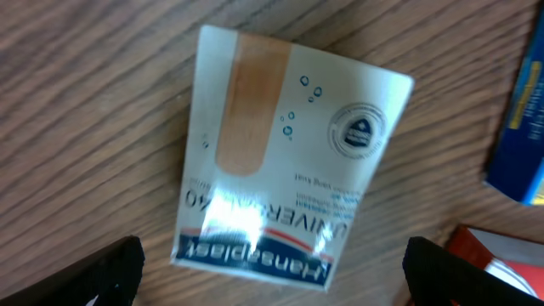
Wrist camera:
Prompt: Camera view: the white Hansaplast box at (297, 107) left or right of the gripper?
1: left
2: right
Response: 2

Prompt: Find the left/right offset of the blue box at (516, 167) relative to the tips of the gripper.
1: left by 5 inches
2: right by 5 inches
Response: 2

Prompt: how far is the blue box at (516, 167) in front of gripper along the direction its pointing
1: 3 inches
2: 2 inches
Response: 2

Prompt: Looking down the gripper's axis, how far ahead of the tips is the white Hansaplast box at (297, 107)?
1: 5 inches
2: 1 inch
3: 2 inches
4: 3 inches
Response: 2

